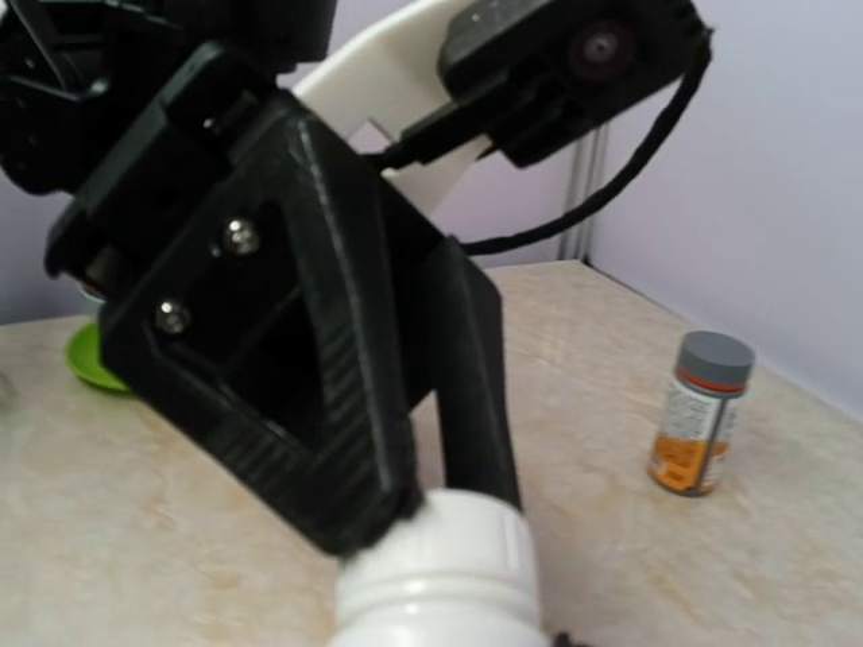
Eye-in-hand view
### If you measured the grey-capped orange bottle with a tape, what would you get along its longest side? Give it in mm.
116

### The grey-capped orange bottle — how wide is it in reality? Give it in mm.
49

### Checking: how far is the grey-capped orange bottle from my camera right now? Give it in mm.
421

